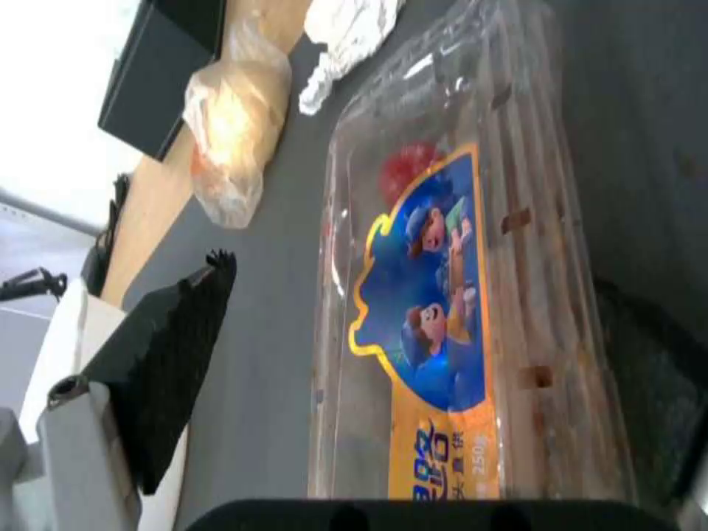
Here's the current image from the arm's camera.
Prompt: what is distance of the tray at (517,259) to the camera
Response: 99 mm

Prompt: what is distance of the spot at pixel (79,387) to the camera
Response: 68 mm

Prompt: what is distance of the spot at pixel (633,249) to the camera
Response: 109 mm

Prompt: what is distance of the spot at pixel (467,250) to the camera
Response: 111 mm

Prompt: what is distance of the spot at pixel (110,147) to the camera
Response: 741 mm

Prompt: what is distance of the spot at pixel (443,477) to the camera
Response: 99 mm

